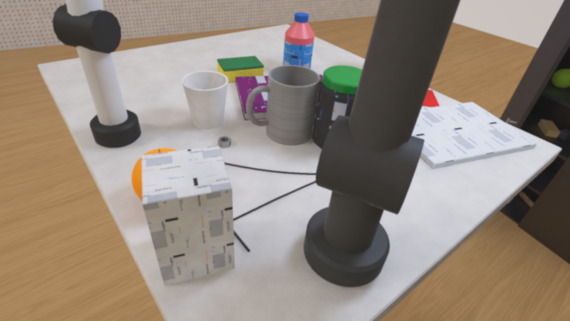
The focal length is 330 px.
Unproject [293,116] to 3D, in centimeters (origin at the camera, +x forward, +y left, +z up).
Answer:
(52.6, -1.3, 6.8)

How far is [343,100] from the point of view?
485 millimetres

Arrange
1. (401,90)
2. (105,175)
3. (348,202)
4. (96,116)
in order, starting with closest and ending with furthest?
1. (401,90)
2. (348,202)
3. (105,175)
4. (96,116)

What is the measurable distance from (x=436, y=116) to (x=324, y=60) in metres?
0.341

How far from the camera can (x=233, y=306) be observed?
335mm

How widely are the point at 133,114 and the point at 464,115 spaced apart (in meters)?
0.612

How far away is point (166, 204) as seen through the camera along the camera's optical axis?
28.1 centimetres

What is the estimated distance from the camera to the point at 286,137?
550mm

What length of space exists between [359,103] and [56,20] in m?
0.396

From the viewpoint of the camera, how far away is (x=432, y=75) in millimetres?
260

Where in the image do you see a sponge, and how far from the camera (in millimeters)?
(240, 67), 717 millimeters

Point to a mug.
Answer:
(288, 104)

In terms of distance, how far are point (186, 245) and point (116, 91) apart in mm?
289

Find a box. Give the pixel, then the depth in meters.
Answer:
[189, 213], 0.296 meters

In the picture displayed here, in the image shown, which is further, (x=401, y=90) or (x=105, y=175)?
(x=105, y=175)

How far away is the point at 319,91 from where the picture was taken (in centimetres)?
51.2

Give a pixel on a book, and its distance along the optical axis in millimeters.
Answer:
[465,135], 604 millimeters

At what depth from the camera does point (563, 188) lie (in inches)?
56.29

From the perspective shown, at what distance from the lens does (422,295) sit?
131.6cm

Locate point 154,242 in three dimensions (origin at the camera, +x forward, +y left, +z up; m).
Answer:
(0.304, 0.118, -0.075)

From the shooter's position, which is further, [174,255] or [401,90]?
[174,255]
